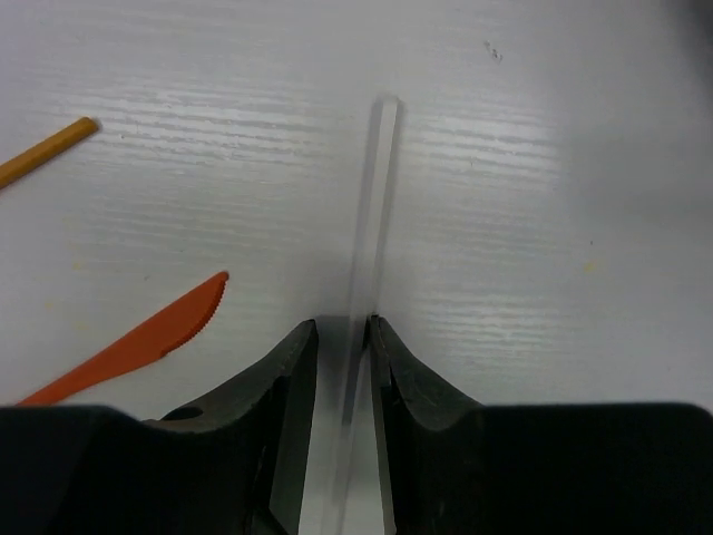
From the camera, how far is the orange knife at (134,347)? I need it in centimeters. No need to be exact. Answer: Roughly 15 centimeters.
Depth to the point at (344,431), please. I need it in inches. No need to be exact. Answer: Roughly 6 inches.
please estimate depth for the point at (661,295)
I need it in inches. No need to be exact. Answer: Roughly 6 inches.
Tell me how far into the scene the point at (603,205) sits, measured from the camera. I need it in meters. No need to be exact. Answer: Roughly 0.14 meters.
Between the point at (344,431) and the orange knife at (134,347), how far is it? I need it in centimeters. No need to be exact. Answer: Roughly 8 centimeters.
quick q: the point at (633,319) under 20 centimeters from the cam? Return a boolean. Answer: True
